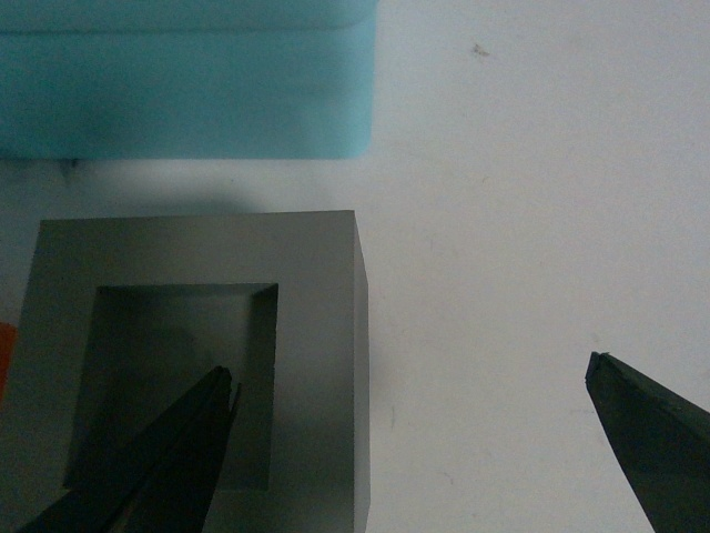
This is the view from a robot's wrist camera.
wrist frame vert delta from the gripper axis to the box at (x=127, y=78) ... up by 2.1in
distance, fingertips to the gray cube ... 2.9in
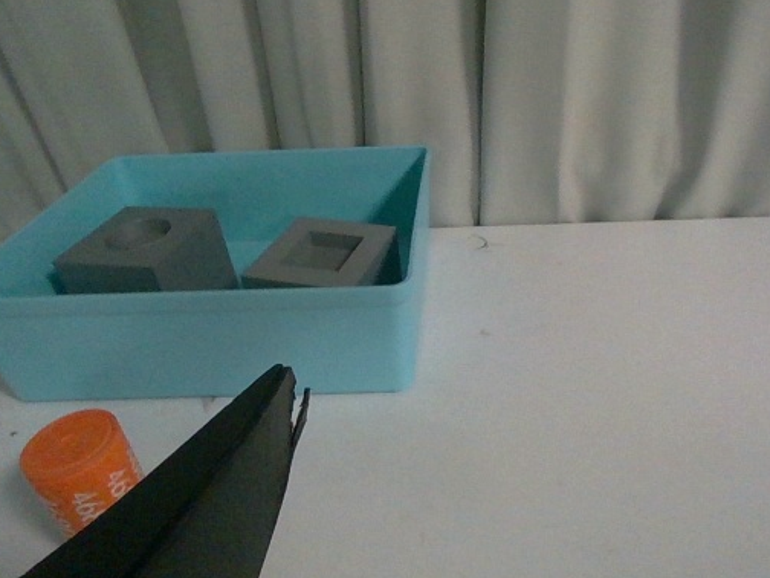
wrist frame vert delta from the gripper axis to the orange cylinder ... down by 7.3in
